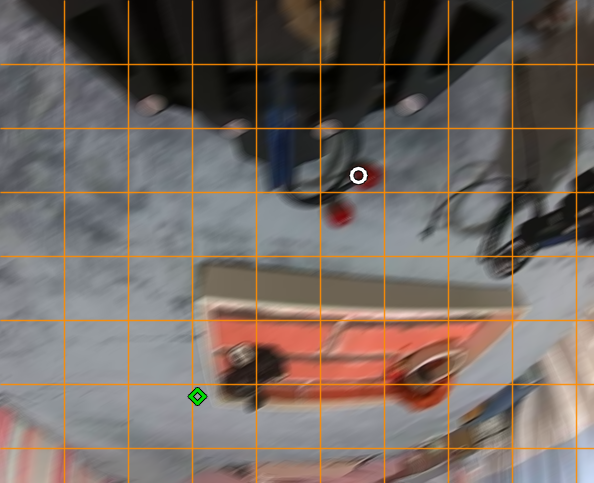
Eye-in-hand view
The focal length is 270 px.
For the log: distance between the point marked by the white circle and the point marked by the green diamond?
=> Roughly 16.1 inches.
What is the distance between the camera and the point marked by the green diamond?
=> Around 14.3 inches.
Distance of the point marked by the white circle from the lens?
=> About 5.7 inches from the camera.
